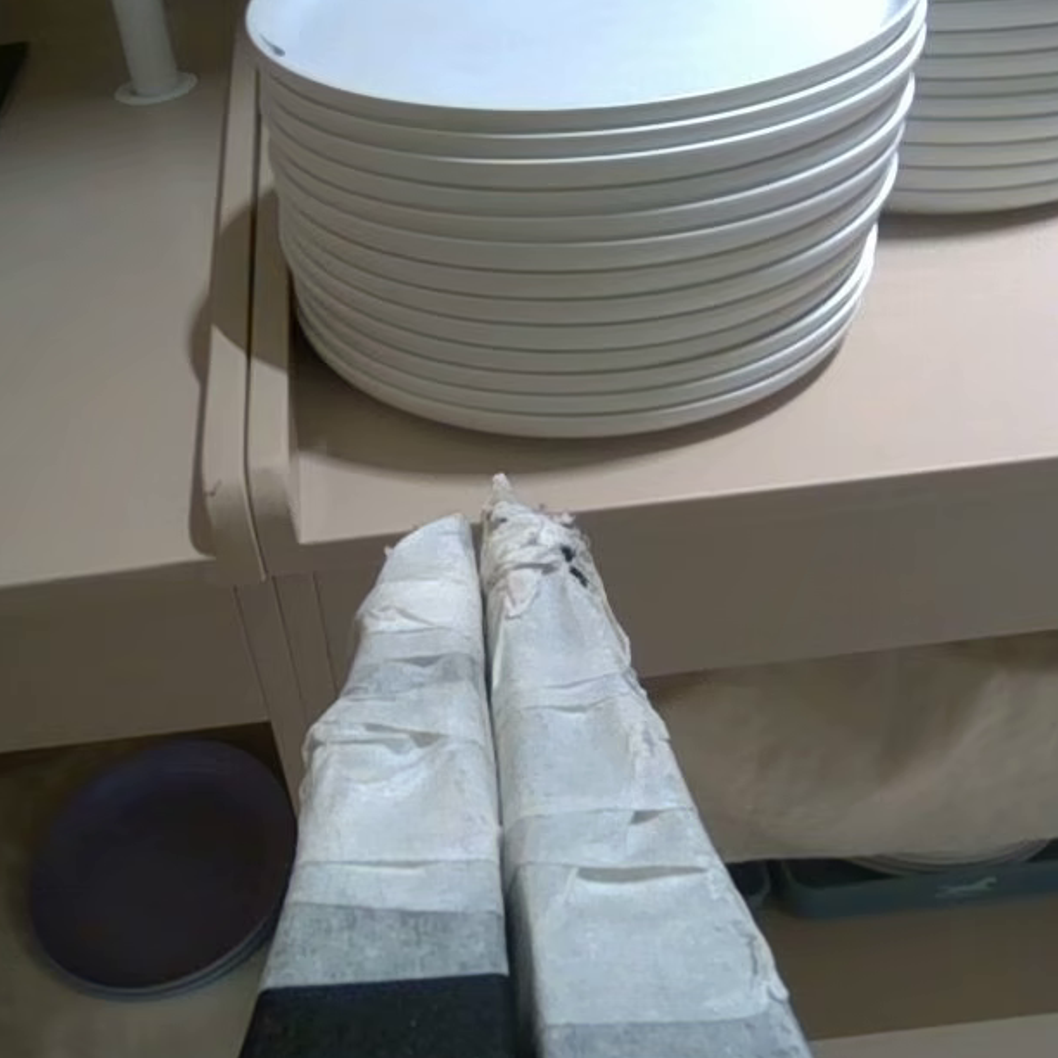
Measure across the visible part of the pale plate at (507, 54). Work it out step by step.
Actual span ≈ 19.7 cm
Endpoints: (256, 54), (873, 54)
Span in the image = 873 - 256 = 617 px
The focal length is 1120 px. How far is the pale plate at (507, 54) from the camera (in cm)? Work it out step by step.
Distance = focal length * actual span / span in the image = 1120 * 19.7 / 617 = 35.8 cm
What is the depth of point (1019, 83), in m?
0.449
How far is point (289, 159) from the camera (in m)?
0.388
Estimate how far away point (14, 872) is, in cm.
78.5
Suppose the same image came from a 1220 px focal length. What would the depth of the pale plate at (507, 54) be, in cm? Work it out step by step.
Distance = focal length * actual span / span in the image = 1220 * 19.7 / 617 = 39.0 cm
